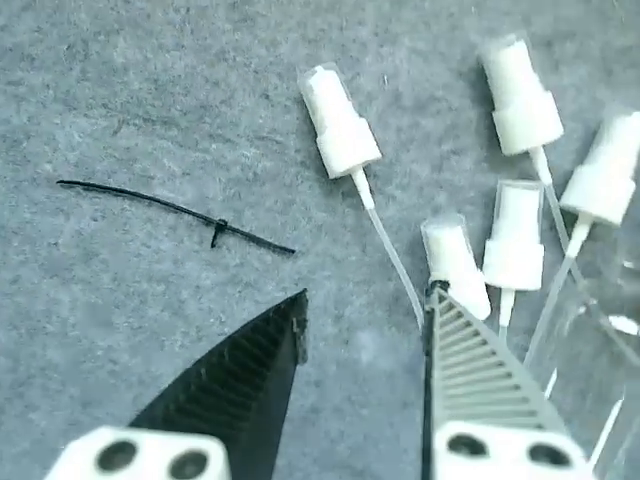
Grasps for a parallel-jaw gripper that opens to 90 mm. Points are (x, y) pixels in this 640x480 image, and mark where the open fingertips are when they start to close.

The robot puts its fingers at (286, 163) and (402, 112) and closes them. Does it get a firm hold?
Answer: Yes

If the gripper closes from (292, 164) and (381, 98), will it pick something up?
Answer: Yes

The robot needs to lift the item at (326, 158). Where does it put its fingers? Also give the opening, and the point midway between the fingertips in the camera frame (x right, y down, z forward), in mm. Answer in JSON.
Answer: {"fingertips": [[294, 163], [391, 114]], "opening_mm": 45, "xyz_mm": [10, -41, 188]}

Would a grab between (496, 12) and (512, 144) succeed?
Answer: No

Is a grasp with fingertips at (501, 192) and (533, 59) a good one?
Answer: No

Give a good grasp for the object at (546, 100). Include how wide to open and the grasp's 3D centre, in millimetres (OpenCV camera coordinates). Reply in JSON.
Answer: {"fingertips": [[458, 119], [559, 78]], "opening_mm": 42, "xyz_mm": [76, -56, 181]}

